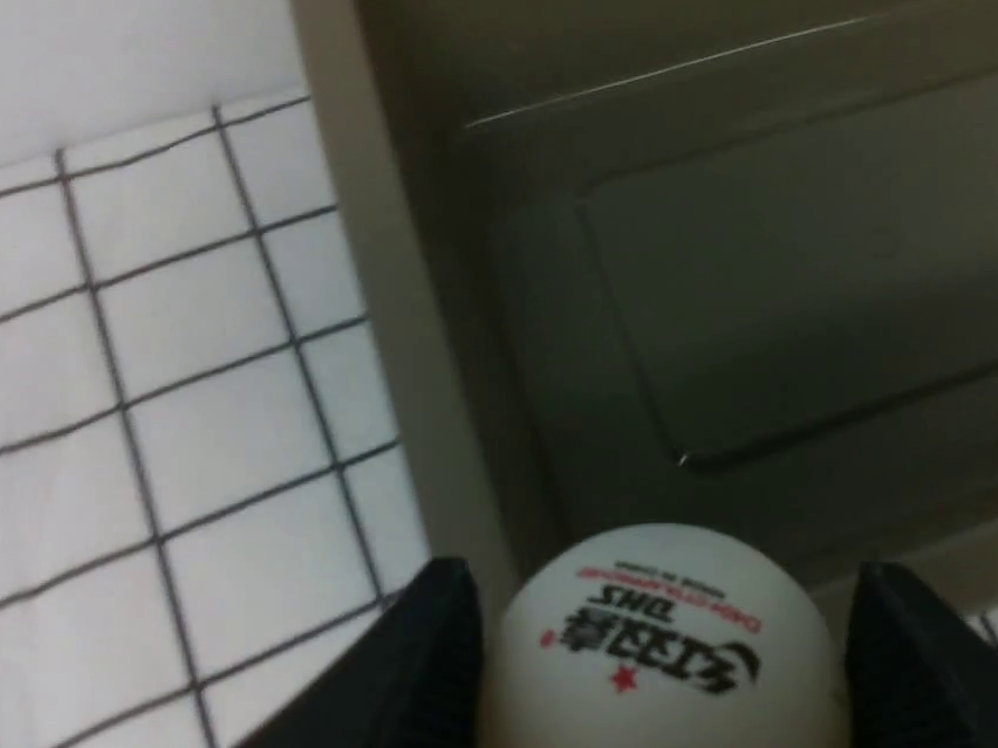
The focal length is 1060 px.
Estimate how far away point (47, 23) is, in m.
0.29
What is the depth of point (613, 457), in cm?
29.4
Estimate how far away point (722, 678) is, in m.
0.10
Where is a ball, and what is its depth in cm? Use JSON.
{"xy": [662, 672], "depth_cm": 9.9}
